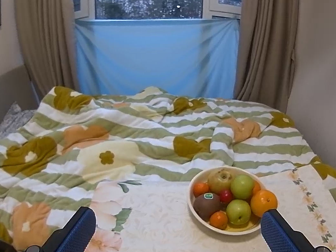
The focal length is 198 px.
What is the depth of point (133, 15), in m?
1.222
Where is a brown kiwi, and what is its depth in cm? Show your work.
Location: (206, 205)
Endpoints: (197, 213), (217, 194)
Size in the image = √((217 - 197)² + (213 - 194)²) = 28 px
Actual size ≈ 5.9 cm
Distance from the camera = focal length · actual size / size in the image = 198 · 5.9 / 28 = 41.7 cm
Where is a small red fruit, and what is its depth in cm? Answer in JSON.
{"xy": [225, 195], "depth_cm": 40.4}
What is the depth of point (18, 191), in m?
0.636
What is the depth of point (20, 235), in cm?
50.9
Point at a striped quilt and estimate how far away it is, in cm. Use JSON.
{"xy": [116, 149], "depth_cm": 83.8}
